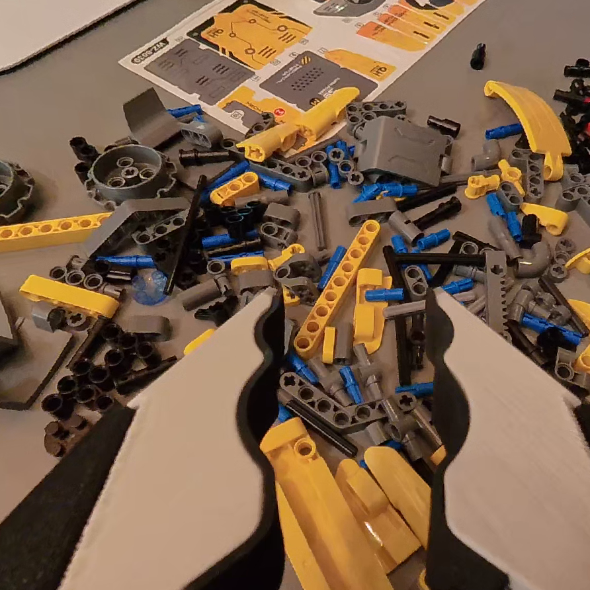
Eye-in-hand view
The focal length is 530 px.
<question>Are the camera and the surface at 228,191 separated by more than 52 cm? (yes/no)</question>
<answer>no</answer>
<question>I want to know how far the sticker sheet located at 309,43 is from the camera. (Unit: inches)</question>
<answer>12.8 in</answer>
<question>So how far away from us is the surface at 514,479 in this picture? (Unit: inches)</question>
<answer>2.9 in</answer>
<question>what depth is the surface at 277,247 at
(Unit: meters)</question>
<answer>0.238 m</answer>
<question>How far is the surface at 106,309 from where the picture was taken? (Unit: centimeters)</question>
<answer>22.0 cm</answer>
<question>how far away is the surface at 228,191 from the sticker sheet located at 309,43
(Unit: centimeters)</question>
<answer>12.7 cm</answer>
